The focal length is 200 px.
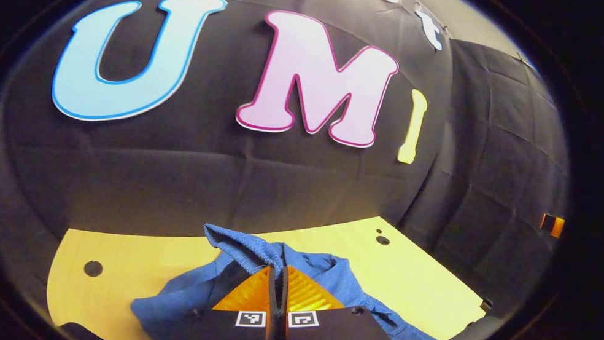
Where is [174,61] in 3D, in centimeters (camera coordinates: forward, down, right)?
(23.2, -21.6, -20.3)

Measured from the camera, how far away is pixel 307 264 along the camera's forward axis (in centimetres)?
41.8

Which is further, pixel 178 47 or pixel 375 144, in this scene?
pixel 375 144

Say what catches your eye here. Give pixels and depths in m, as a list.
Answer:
- table (130,264): 0.268 m

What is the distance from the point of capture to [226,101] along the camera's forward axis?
316 millimetres

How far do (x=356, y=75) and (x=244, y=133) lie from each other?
0.982 feet

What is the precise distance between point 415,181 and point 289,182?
2.074 ft

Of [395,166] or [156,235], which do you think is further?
[395,166]

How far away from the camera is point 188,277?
0.285 metres

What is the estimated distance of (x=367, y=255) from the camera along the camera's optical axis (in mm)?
488

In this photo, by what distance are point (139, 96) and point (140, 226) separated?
1.123 ft

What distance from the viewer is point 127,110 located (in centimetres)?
22.3

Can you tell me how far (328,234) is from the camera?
562 mm

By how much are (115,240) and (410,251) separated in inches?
34.85

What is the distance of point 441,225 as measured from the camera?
81.3 centimetres

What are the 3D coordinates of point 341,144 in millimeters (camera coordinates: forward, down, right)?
(482, -74, 100)

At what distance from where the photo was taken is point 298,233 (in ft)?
1.789
